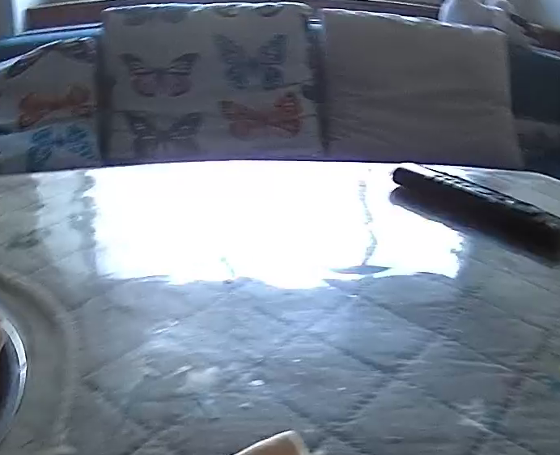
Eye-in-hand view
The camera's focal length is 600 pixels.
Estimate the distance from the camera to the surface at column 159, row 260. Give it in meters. 0.388
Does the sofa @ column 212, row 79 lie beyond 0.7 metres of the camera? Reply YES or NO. YES
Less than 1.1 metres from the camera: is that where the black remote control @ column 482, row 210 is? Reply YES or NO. YES
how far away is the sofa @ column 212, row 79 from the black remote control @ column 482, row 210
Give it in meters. 1.341
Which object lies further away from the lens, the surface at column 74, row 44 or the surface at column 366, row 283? surface at column 74, row 44
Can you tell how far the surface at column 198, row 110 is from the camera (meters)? 1.707
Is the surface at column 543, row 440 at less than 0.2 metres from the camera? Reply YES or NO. NO
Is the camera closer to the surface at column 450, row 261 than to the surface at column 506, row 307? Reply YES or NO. NO
